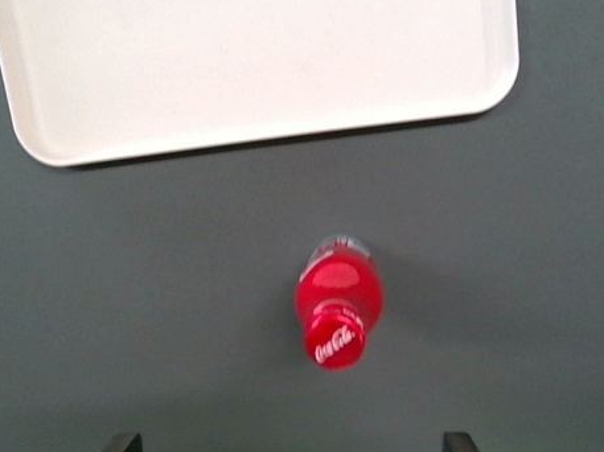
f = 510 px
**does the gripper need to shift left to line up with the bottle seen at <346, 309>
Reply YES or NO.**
NO

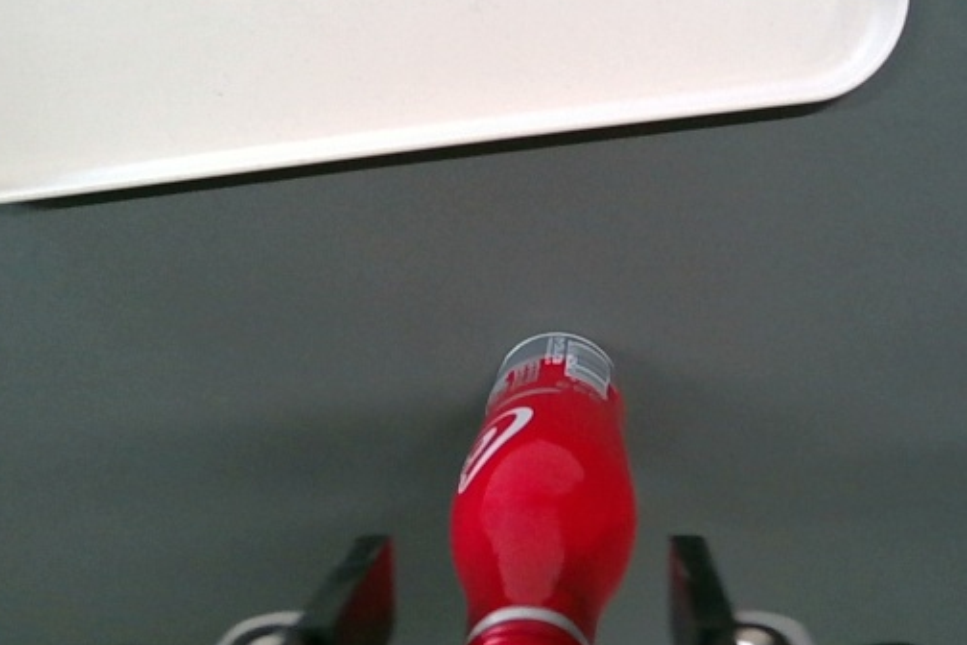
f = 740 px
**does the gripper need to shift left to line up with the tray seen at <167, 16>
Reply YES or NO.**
YES

